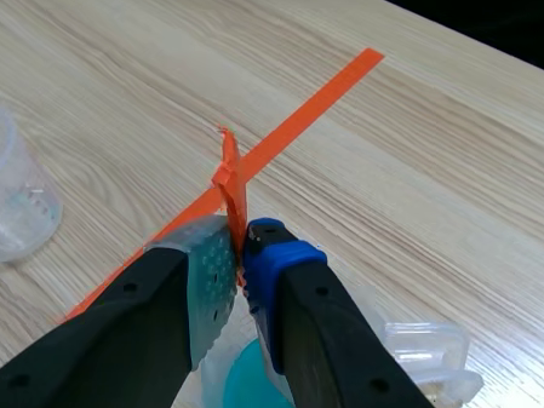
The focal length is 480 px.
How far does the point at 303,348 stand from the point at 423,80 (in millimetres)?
369

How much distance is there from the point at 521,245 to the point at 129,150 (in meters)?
0.312

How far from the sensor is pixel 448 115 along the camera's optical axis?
38.4 cm

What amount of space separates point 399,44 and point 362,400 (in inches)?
16.62

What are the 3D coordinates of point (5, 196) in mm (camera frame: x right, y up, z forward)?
(-168, 4, 303)

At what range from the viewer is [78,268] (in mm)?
346

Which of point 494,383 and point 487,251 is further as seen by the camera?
point 487,251

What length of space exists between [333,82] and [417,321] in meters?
0.219

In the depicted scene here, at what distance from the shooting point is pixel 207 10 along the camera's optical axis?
0.493m

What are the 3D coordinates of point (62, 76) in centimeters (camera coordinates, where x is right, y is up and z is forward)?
(-20.0, 12.1, 46.2)

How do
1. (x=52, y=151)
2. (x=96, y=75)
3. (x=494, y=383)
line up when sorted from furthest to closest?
1. (x=96, y=75)
2. (x=52, y=151)
3. (x=494, y=383)

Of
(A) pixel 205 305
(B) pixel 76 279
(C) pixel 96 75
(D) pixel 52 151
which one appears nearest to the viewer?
(A) pixel 205 305

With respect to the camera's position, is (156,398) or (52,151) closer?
(156,398)

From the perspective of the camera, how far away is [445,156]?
363mm

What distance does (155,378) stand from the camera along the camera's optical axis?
0.090 m

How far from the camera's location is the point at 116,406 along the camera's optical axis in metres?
0.076

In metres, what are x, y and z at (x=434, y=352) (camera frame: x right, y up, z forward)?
(0.079, -0.073, 0.226)

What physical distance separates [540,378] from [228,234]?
247 mm

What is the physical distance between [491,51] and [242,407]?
36.1 centimetres

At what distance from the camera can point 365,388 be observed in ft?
0.212

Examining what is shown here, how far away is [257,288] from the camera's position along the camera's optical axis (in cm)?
11.1

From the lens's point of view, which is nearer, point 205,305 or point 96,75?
point 205,305

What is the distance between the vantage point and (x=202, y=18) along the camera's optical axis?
48.6 centimetres
